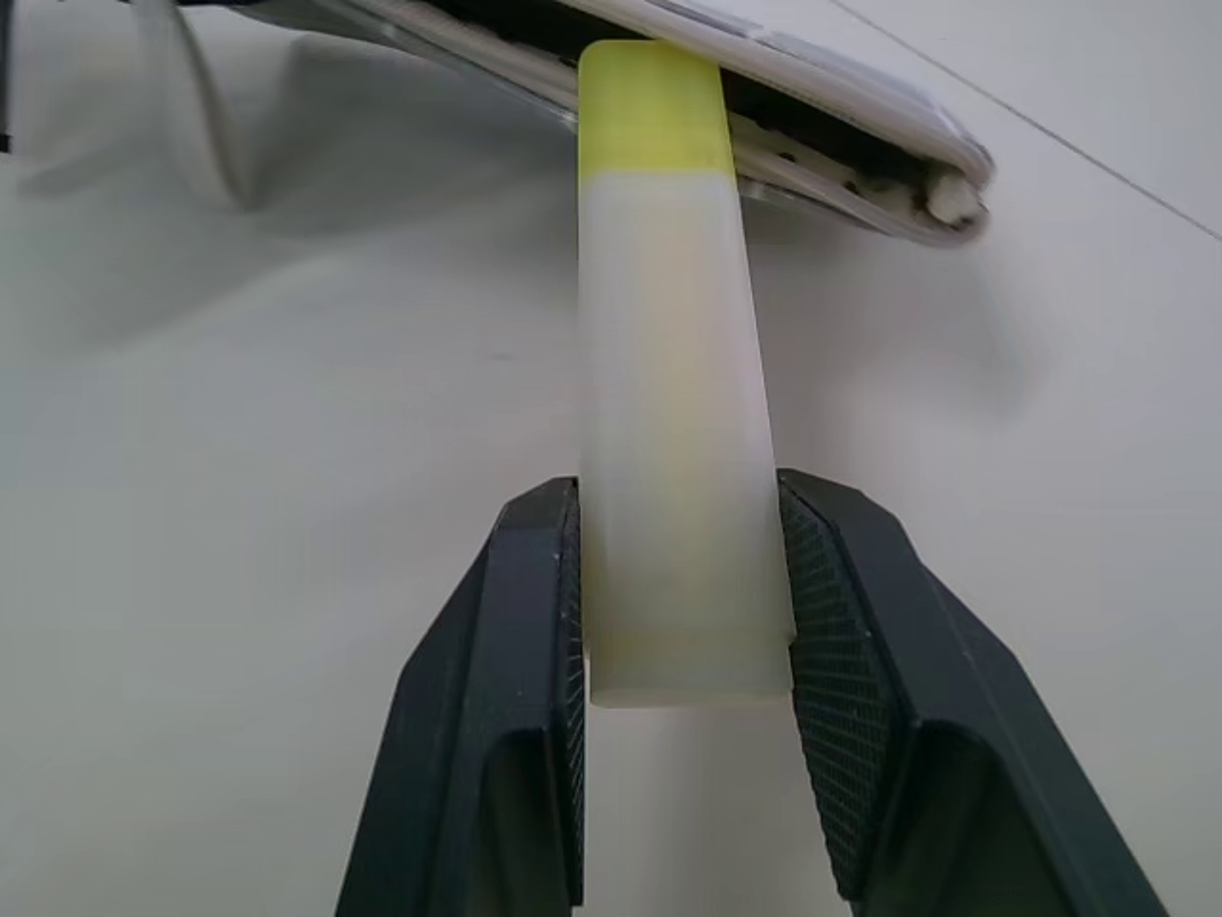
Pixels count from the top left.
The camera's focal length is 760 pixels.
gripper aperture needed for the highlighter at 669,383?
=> 2.3 centimeters
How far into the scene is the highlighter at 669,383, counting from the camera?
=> 9.4 centimeters
